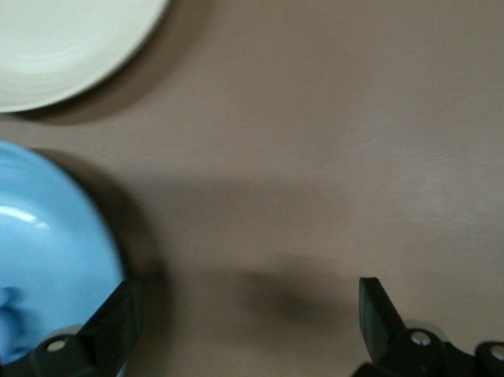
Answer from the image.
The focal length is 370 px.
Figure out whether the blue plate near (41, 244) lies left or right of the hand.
Left.
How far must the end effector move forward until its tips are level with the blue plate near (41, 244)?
52 millimeters.
